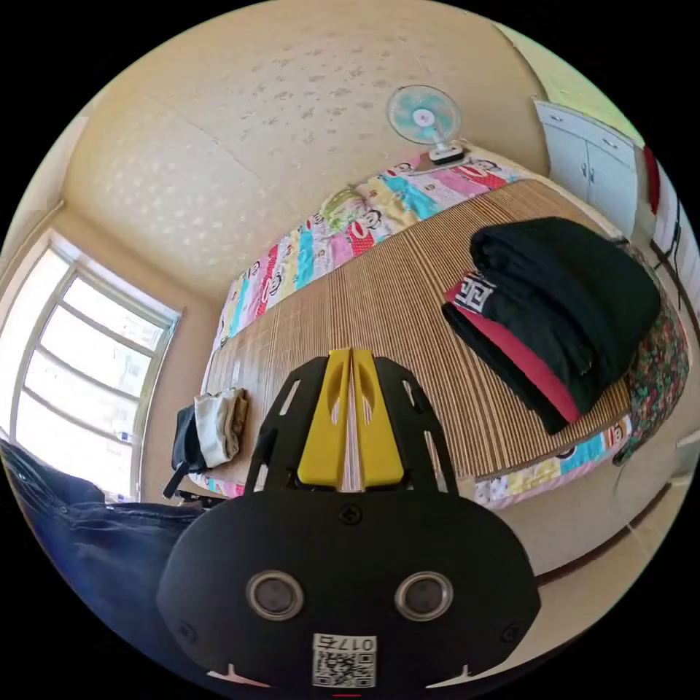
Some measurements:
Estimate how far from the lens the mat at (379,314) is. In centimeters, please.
65.2 cm
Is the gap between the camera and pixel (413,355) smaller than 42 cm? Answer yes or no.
No
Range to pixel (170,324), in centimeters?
165.6 cm
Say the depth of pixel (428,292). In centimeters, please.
57.5 cm
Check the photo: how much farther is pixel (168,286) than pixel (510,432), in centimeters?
120.6 cm
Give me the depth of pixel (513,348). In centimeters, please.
32.7 cm
